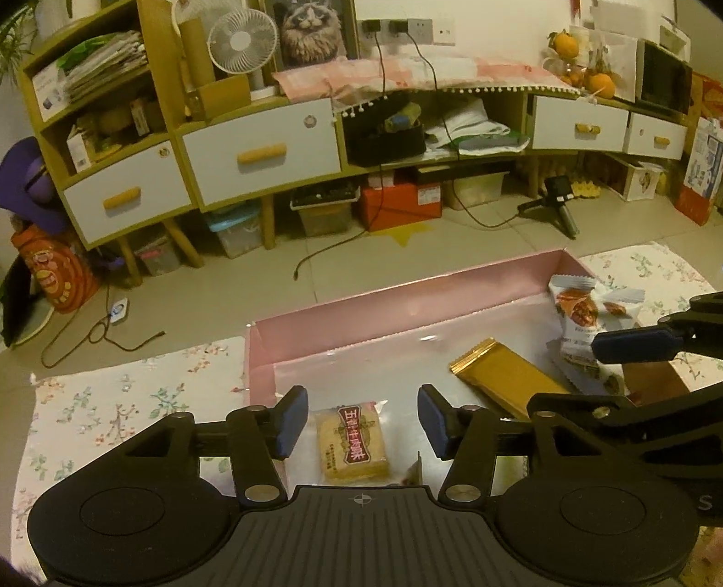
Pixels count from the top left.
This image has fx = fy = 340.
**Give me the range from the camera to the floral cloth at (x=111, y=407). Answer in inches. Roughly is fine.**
approximately 9 inches

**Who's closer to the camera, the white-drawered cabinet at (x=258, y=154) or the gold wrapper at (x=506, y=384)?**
the gold wrapper

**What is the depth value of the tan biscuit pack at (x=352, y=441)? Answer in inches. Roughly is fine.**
approximately 7 inches

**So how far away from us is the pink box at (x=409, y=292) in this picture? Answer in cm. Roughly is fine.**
approximately 24 centimetres

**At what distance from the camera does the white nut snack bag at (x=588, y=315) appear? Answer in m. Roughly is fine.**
approximately 0.17 metres

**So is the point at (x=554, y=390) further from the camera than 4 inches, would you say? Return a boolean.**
true

